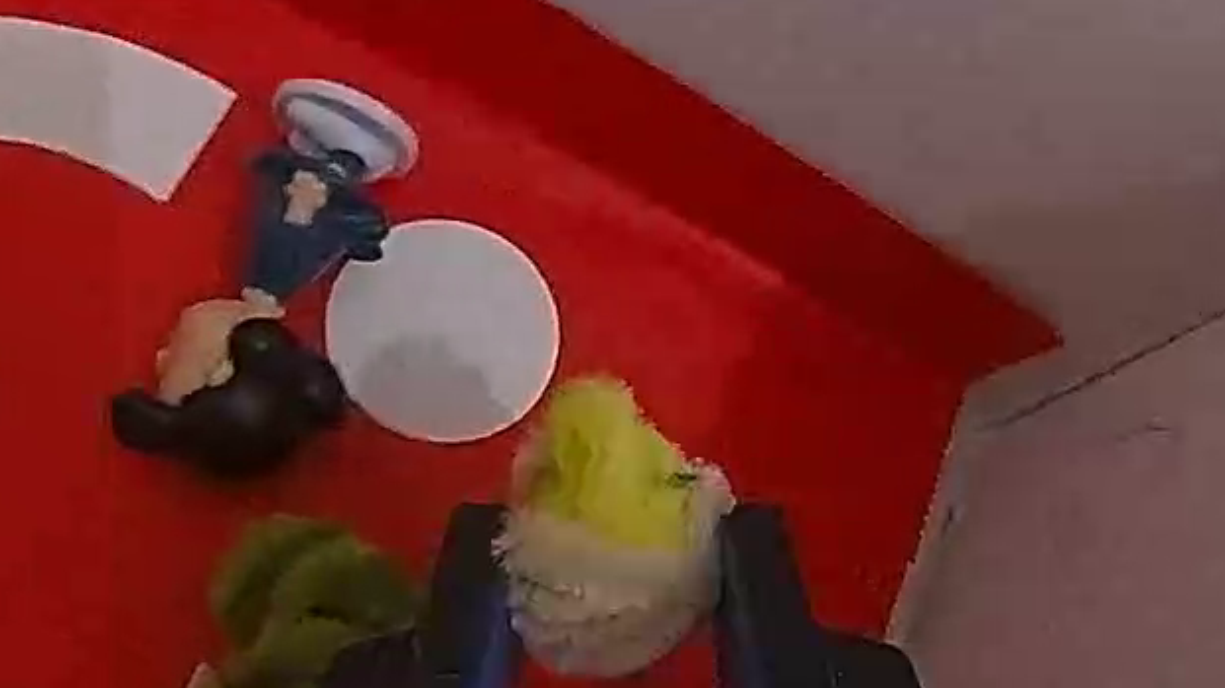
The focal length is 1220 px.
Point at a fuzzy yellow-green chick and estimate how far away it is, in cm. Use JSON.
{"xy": [612, 531], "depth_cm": 10.9}
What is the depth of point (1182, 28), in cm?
11.7
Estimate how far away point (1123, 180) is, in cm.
13.7
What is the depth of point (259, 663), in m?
0.124
